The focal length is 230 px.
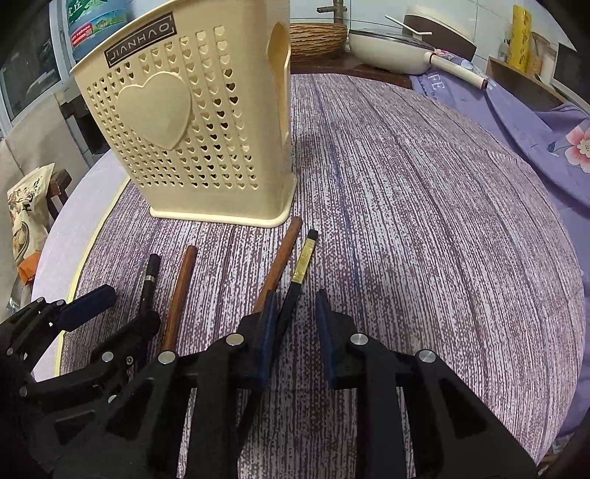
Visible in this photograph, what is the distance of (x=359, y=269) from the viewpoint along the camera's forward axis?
0.460ft

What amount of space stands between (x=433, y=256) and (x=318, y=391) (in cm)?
11.8

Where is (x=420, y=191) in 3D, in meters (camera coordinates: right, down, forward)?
(0.113, -0.041, 0.179)

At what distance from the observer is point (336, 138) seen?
0.773ft

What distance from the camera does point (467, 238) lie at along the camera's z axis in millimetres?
147

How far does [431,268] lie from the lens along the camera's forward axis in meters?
0.136

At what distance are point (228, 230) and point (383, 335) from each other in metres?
0.128

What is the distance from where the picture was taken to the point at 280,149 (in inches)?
5.12

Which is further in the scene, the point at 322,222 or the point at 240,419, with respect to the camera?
the point at 322,222

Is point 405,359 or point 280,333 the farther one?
point 280,333

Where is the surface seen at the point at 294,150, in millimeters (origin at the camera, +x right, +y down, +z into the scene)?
(0, -91, 224)

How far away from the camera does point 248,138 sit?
108 millimetres

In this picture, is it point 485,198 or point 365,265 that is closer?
point 365,265

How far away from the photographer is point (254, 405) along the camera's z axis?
0.094 meters

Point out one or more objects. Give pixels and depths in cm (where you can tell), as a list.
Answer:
- brown chopstick [284, 251]: 14.7 cm
- pan [390, 48]
- gold band [301, 268]
- purple streaked cloth [423, 206]: 16.8 cm
- woven basket [316, 37]

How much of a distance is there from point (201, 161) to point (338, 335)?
0.395 feet

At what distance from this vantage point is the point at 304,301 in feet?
0.424

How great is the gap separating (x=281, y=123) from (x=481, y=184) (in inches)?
8.83
